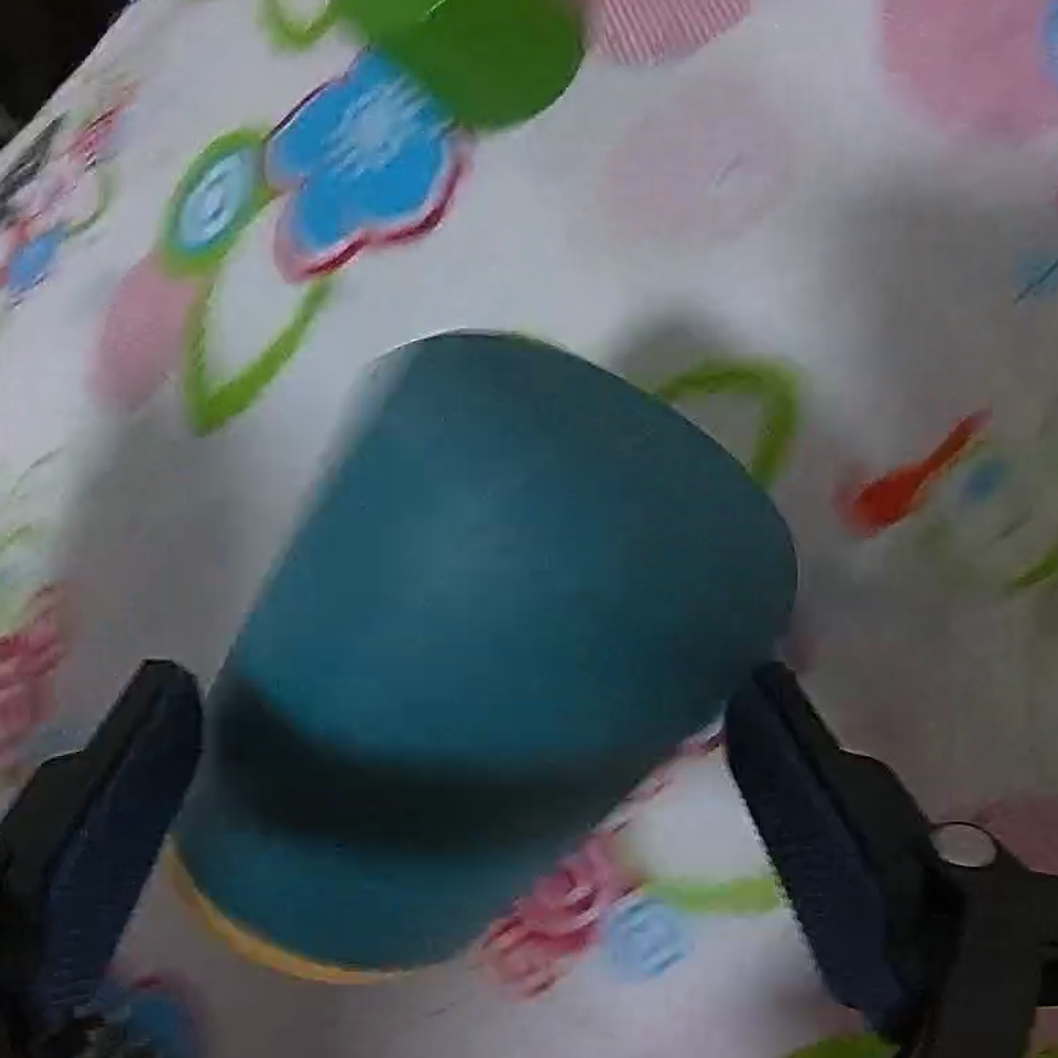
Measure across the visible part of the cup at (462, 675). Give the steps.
True size ≈ 5.6 cm
Edge pixels: (269, 575), (649, 773)
Size in the image = √((649 - 269)² + (773 - 575)²) = 428 px
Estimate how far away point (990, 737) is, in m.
0.120
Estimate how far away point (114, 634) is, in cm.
24.1
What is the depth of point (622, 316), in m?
0.179
